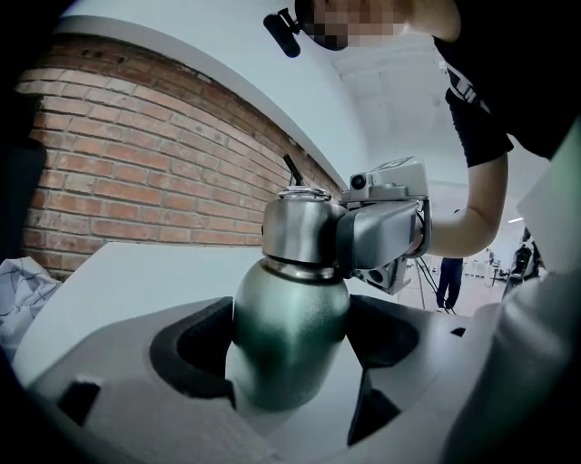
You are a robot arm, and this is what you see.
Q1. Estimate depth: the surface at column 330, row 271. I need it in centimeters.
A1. 8.6 centimeters.

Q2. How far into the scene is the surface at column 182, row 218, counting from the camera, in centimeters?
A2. 41.6 centimeters.

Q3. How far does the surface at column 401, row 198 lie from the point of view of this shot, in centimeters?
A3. 9.6 centimeters.

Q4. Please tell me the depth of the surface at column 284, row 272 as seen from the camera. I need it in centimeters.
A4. 8.1 centimeters.

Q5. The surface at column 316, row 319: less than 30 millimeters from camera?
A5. No.

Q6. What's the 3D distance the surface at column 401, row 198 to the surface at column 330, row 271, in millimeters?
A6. 87 millimeters.

